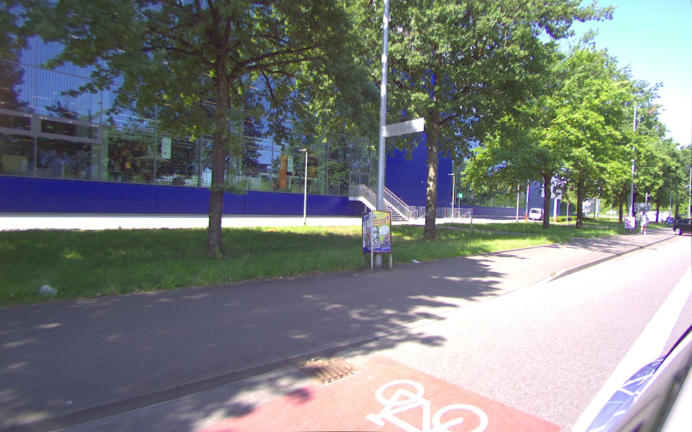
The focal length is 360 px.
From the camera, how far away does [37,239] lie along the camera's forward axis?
33.0ft

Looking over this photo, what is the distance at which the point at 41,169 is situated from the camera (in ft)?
57.8

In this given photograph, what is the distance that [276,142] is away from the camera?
13.6 metres

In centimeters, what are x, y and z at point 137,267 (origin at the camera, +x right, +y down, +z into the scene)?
(-388, 102, 682)

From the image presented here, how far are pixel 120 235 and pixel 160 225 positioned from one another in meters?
4.26

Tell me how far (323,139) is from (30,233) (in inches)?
445

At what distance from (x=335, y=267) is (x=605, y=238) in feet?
59.5

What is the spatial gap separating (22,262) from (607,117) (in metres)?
31.5

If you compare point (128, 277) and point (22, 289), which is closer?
point (22, 289)

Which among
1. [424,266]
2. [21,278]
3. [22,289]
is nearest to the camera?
[22,289]

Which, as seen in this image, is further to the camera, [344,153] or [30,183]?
[344,153]

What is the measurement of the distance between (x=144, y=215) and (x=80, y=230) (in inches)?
340

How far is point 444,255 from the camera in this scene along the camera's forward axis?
995 cm

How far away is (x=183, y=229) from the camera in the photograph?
13.7 m

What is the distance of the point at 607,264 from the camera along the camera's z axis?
10586 millimetres

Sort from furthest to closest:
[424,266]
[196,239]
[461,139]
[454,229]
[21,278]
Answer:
[454,229] > [461,139] > [196,239] > [424,266] > [21,278]

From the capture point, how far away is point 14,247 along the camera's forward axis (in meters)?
8.93

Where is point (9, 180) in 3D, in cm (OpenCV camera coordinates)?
(-1558, -140, 1682)

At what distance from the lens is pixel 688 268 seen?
997 centimetres

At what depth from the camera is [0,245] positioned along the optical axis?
890 centimetres

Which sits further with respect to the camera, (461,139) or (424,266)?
(461,139)

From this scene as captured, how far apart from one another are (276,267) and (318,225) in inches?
477

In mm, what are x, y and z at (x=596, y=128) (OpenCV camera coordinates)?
(16282, -5124, 22830)
